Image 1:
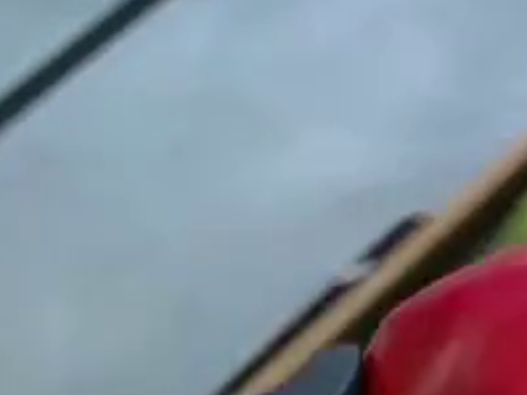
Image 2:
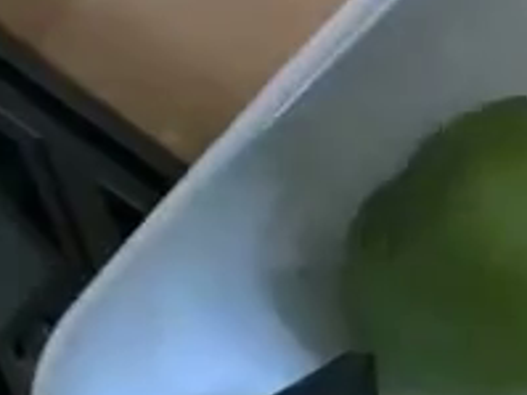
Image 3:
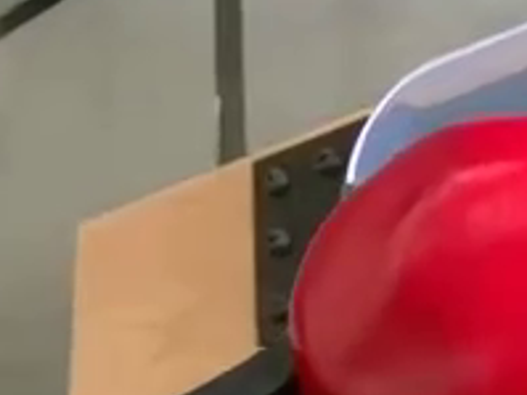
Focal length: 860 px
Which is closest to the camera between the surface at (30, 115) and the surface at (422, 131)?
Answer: the surface at (422, 131)
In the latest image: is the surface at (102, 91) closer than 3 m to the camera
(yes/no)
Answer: yes
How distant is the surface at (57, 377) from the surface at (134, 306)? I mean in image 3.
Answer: 1.78 m
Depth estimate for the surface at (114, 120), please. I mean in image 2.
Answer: 0.17 m
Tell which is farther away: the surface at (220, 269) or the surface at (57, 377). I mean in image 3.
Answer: the surface at (57, 377)
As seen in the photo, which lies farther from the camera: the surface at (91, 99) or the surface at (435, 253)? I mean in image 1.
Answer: the surface at (91, 99)
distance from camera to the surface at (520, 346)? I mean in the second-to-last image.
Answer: 0.14 m
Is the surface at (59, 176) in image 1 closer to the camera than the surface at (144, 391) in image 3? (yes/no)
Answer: no
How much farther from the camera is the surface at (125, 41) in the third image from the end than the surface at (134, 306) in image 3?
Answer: 1.43 m
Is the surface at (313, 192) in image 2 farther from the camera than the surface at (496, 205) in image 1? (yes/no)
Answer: no
